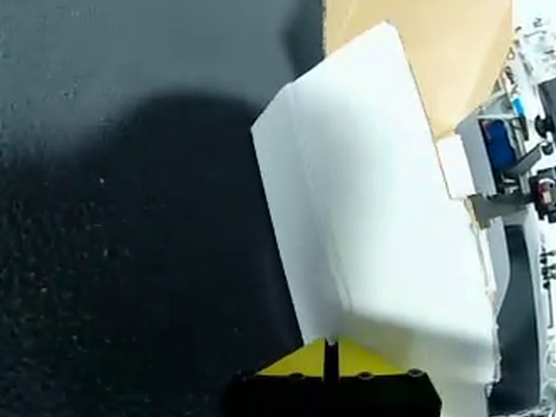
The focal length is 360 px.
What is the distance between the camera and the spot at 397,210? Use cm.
9.3 cm
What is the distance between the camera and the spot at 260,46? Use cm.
15.7 cm
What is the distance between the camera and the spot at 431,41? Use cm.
17.6 cm
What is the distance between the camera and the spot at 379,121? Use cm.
9.4 cm
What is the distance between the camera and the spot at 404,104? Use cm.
8.7 cm
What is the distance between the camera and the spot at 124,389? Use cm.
8.3 cm
